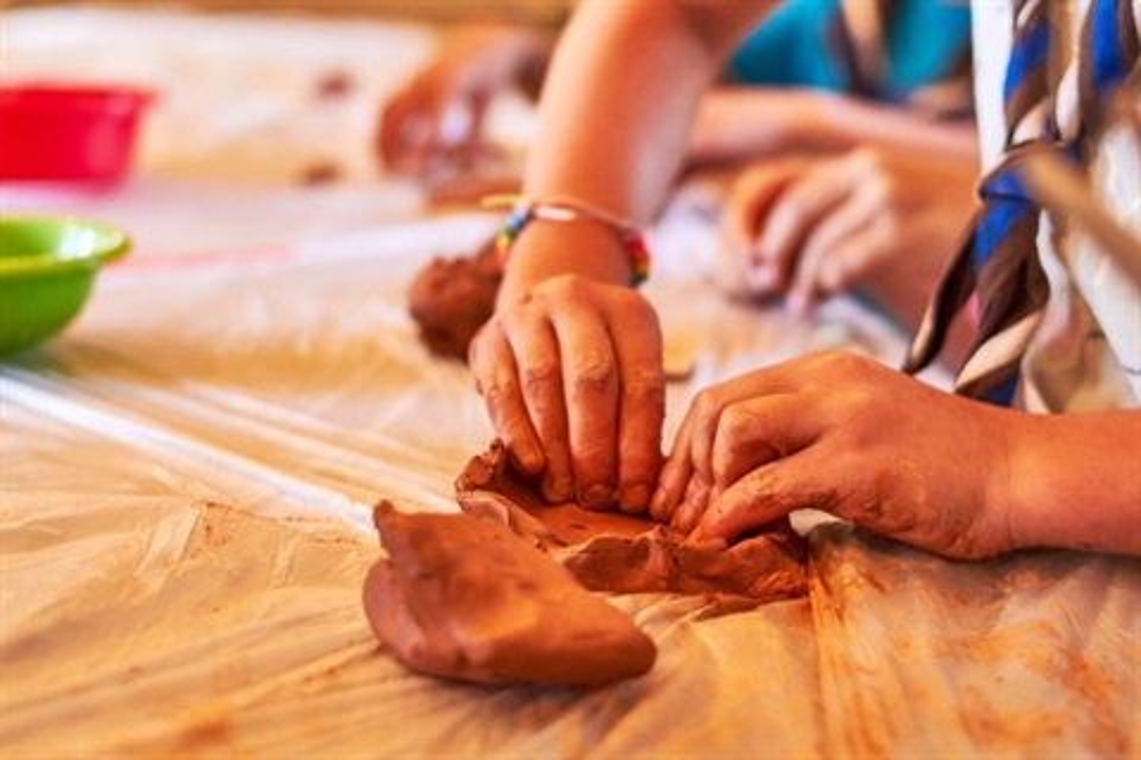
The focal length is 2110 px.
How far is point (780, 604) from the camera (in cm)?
59.8
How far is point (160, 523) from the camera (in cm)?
61.8
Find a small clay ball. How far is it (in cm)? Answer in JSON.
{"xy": [455, 300], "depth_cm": 84.6}
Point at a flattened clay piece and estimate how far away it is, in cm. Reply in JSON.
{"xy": [635, 545], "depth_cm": 59.4}
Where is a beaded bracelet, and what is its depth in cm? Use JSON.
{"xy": [564, 217], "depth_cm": 80.2}
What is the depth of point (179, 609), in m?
0.57
